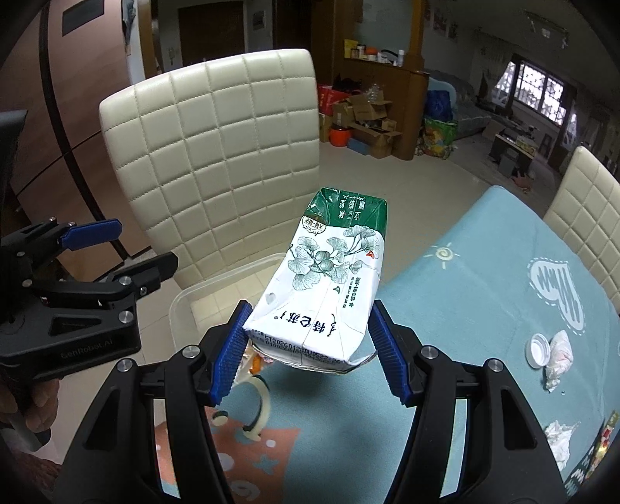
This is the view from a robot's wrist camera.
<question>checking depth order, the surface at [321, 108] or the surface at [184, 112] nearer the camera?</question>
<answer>The surface at [184, 112]</answer>
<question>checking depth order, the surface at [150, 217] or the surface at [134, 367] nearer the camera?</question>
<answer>The surface at [134, 367]</answer>
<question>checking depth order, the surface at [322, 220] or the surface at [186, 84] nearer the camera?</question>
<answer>The surface at [322, 220]</answer>
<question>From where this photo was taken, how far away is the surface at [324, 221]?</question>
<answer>Approximately 13.7 cm</answer>
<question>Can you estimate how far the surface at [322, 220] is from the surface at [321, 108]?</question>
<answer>Approximately 228.4 cm</answer>
